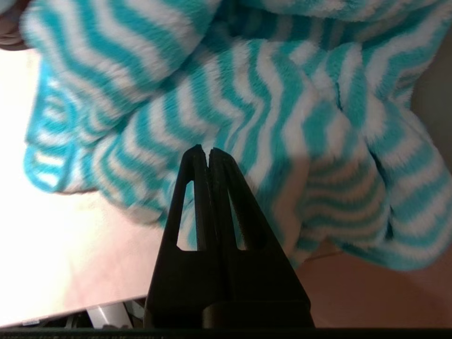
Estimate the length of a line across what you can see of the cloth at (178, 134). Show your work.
Real span: about 22.5 cm
Endpoints: (27, 134), (427, 134)
Apparent span = 427 - 27 = 400 px
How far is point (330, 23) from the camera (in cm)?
13.3
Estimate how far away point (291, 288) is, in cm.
7.1
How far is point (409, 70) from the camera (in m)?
0.152
